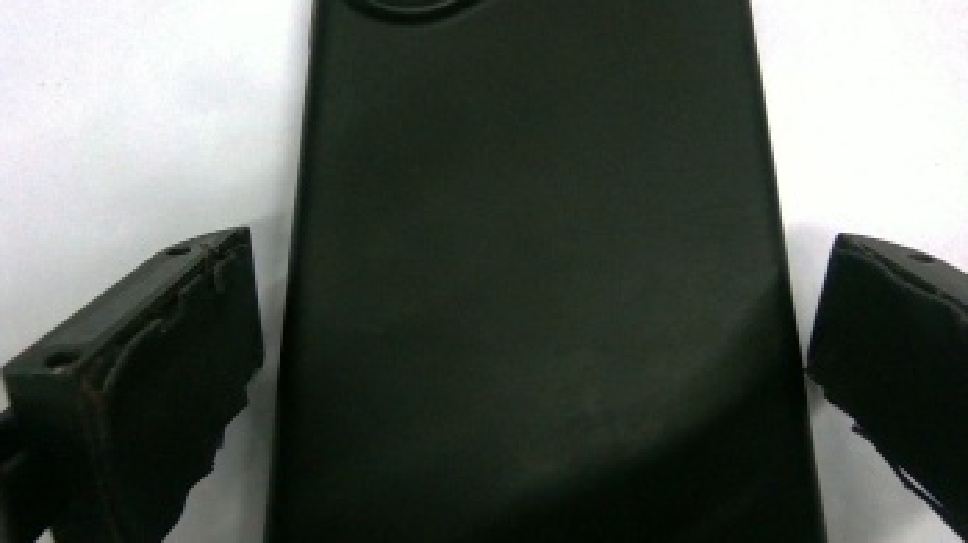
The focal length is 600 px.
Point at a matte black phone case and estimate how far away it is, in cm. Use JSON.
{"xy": [542, 416], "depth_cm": 8.5}
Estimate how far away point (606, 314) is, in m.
0.089
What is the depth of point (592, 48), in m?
0.102
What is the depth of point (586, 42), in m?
0.102
